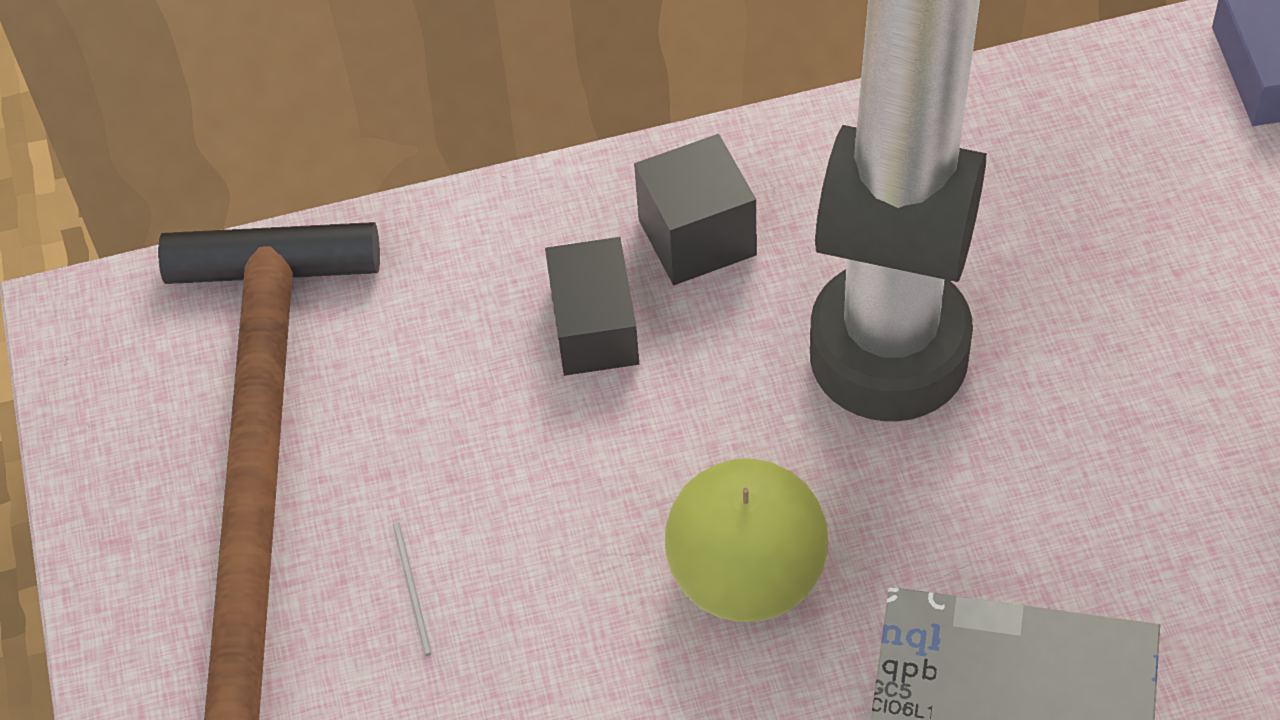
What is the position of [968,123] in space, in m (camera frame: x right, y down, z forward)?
(0.176, -0.127, 1.192)

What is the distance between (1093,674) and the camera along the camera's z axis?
0.922m

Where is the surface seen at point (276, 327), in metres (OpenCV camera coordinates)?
(-0.182, -0.016, 1.111)

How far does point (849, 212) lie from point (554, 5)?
2.232 ft

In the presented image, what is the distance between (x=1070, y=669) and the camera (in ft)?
3.031

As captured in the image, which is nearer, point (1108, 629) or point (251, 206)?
point (1108, 629)

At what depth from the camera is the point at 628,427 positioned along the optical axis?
1095 millimetres

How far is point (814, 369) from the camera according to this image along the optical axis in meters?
1.097

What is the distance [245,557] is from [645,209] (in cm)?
27.3

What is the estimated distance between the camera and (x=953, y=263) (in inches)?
38.65

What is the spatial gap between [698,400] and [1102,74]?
0.990ft

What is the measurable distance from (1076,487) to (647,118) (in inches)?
29.73

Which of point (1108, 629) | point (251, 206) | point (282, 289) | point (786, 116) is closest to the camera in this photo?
point (1108, 629)

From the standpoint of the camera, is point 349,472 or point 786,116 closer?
point 349,472

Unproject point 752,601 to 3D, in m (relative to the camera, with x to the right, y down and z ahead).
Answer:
(0.050, 0.107, 0.990)

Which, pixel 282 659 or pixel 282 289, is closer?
pixel 282 659

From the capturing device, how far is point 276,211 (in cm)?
172.0

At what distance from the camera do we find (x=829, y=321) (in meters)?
1.082

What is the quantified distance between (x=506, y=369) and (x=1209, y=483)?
348 mm

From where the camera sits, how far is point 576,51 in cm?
166.3

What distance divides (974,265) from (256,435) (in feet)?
1.222

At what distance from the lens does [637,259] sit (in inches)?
45.36

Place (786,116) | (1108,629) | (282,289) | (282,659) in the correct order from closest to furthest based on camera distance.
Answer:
(1108,629), (282,659), (282,289), (786,116)
